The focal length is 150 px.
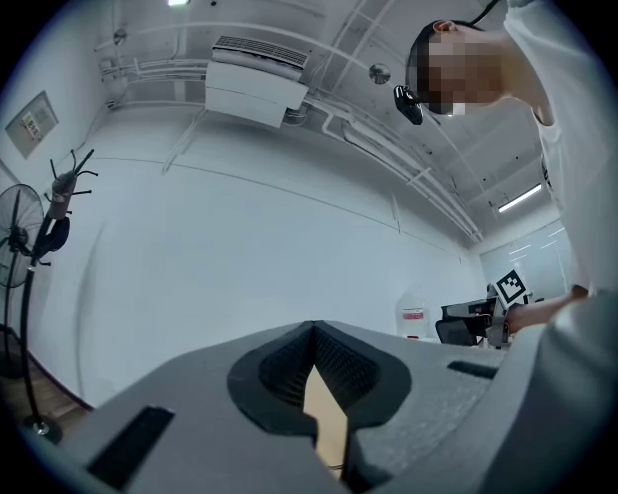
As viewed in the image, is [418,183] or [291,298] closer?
[291,298]

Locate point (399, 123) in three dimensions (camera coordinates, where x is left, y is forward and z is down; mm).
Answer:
(-1472, 1831, -2026)

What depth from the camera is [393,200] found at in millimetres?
2049

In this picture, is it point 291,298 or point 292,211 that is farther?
point 292,211

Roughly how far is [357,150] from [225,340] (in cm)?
285.8

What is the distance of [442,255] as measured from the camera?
88.01 inches

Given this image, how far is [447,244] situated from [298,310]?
340.7cm

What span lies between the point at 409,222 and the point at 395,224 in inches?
17.20

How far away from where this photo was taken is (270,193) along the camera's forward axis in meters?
1.26

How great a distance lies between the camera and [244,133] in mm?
1444

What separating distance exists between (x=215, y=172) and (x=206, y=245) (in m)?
0.69

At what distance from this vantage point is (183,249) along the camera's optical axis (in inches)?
33.23

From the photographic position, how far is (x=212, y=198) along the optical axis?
3.423 feet

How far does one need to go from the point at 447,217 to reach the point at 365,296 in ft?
13.14

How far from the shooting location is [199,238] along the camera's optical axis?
2.989 ft

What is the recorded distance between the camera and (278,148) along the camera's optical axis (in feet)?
5.05

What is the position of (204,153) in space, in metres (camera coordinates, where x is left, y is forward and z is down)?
(1.014, 1.158, -0.908)

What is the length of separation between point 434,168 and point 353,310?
11.295 feet

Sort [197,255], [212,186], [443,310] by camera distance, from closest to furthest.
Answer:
1. [197,255]
2. [212,186]
3. [443,310]

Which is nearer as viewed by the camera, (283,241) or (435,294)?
(283,241)

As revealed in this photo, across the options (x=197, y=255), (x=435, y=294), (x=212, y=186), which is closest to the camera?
(x=197, y=255)

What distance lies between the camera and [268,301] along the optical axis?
37.49 inches

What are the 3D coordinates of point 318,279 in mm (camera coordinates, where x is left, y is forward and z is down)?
(-73, 1147, 252)
